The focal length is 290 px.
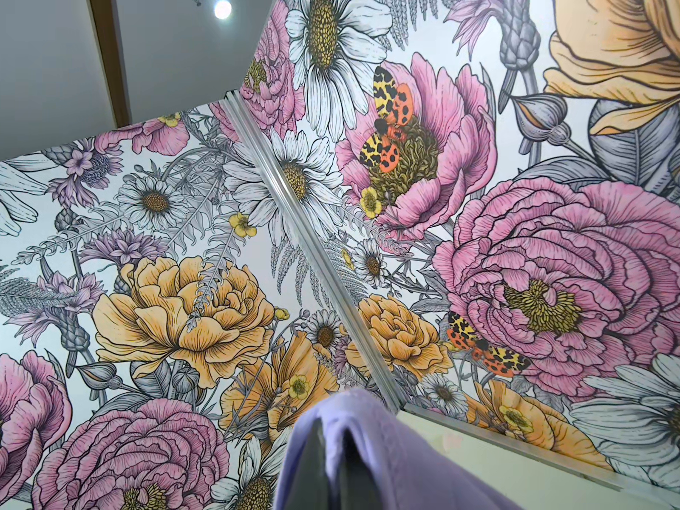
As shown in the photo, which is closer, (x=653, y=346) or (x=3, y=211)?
(x=653, y=346)

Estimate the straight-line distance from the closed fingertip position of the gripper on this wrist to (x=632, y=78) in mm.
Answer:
405

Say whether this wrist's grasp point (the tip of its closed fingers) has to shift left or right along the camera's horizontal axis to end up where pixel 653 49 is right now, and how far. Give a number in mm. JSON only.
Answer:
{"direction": "right", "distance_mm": 284}

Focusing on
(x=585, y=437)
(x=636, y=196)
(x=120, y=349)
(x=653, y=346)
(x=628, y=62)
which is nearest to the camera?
(x=628, y=62)

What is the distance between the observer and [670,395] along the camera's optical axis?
0.374 m

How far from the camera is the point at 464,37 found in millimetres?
370

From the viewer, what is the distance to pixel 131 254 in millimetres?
580

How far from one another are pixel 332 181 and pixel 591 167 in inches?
17.46

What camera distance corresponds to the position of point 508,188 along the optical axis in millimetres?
407

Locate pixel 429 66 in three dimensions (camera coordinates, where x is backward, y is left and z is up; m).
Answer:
(-0.413, -0.123, 0.242)

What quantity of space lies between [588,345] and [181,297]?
2.425 feet

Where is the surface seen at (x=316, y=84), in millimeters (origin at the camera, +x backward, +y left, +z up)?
(-564, 46, 304)

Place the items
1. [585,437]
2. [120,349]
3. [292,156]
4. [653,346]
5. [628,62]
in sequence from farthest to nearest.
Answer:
[292,156] → [120,349] → [585,437] → [653,346] → [628,62]

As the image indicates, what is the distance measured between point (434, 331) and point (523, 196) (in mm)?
340

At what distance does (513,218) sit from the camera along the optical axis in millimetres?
419

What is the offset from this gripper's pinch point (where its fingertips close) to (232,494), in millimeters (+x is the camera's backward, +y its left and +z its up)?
(-513, 236, -444)

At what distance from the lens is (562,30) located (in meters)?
0.310

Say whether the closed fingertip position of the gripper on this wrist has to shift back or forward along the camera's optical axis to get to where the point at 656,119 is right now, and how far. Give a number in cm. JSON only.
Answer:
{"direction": "forward", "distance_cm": 19.9}

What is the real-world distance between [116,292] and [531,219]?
0.734 meters

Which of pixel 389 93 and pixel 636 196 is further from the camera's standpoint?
pixel 389 93

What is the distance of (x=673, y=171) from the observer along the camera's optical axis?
0.968 ft

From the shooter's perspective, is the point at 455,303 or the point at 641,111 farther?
the point at 455,303

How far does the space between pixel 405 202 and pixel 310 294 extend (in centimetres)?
37.6

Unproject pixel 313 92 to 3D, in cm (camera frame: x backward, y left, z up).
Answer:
(-57.9, 5.4, 29.8)

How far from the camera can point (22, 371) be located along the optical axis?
0.466 meters

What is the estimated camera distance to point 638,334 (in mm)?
370

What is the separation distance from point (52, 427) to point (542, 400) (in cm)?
87.5
